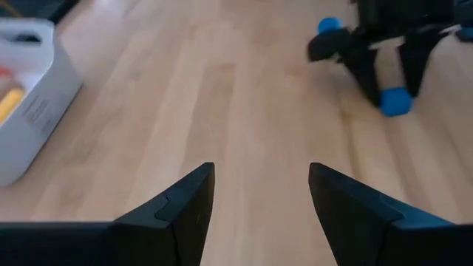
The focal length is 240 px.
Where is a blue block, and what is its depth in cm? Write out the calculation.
Pixel: (396, 99)
Edge pixels: (380, 101), (412, 101)
Apparent size = 412 - 380 = 32 px
Physical size: about 3.9 cm
Distance from the camera = focal length * physical size / apparent size = 240 * 3.9 / 32 = 29.2 cm
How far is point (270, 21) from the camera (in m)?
0.44
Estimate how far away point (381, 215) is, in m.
0.06
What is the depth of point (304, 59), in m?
0.37
